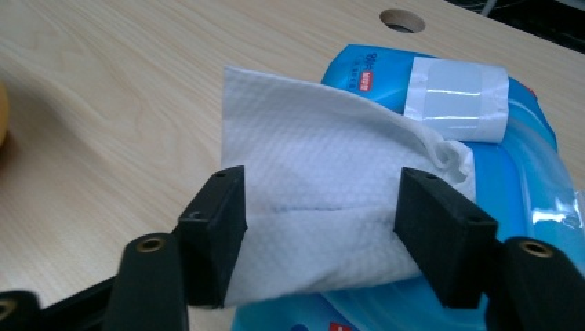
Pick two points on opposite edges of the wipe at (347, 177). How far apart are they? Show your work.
Real size ~ 6.0 cm
Edge pixels: (347, 93), (347, 287)
Apparent size = 287 - 93 = 194 px
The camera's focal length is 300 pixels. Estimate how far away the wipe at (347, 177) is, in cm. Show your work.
Distance = focal length * real size / apparent size = 300 * 6.0 / 194 = 9.3 cm
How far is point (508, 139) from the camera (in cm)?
11.4
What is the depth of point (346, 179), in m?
0.10
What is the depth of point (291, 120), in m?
0.10
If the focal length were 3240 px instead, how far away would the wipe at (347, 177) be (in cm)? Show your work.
Distance = focal length * real size / apparent size = 3240 * 6.0 / 194 = 100.2 cm
